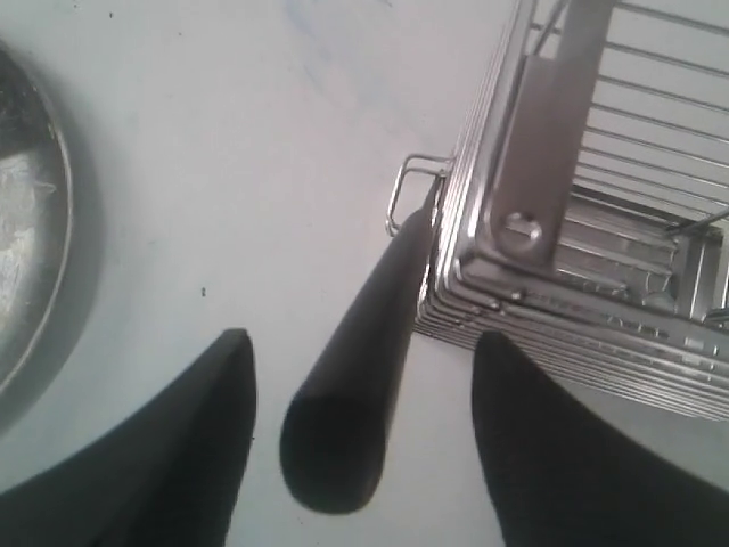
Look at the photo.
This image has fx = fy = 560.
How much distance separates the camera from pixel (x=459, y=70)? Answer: 31.9cm
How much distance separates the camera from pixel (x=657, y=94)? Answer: 31.8cm
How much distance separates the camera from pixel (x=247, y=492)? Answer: 8.0cm
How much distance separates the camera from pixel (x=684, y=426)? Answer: 28.1cm
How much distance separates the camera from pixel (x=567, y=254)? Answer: 29.4cm
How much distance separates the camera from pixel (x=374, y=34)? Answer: 32.2cm
